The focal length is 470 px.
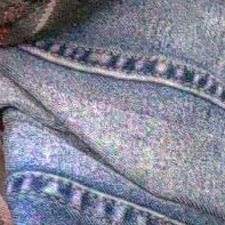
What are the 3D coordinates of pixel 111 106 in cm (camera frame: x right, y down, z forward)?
(-0.1, -0.2, 16.7)

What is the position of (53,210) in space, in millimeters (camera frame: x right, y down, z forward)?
(-18, 30, 141)

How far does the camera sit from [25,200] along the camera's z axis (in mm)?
141

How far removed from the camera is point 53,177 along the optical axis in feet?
0.482

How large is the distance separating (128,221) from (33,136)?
0.142 ft

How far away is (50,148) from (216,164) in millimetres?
57

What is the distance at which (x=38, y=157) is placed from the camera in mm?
152

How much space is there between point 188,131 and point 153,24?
0.150ft

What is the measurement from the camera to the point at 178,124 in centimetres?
16.7

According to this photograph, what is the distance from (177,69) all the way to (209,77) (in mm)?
13

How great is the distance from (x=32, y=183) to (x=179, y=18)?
89 millimetres

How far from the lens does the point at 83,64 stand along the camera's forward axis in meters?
0.178

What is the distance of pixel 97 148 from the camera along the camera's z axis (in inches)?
6.22

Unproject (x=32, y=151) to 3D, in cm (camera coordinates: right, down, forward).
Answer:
(-2.7, 1.3, 15.4)

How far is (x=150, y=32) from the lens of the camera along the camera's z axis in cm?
18.3

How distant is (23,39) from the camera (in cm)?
17.6

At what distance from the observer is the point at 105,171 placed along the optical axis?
6.09 inches
